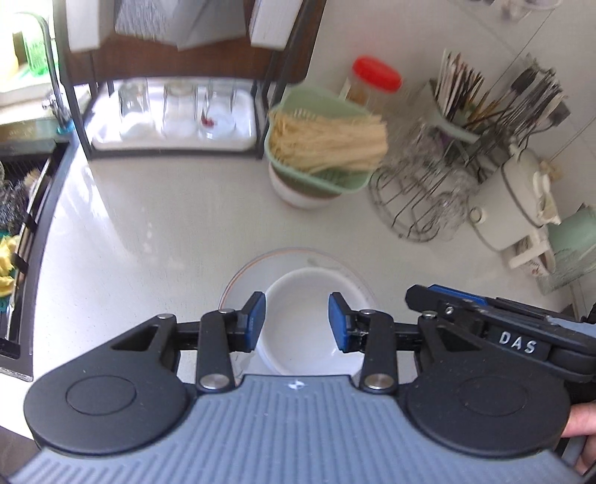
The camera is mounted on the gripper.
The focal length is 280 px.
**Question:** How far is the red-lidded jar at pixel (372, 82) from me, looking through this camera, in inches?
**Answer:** Looks like 16.0 in.

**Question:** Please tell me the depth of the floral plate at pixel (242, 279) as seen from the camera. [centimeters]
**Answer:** Looks like 29.9 cm.

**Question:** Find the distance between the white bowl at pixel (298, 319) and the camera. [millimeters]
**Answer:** 282 mm.

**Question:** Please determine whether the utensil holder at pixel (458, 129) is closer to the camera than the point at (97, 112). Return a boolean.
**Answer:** False

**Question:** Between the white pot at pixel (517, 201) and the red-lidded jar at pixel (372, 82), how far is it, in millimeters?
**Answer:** Approximately 377 mm.

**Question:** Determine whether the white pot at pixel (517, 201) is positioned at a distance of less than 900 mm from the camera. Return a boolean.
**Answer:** True

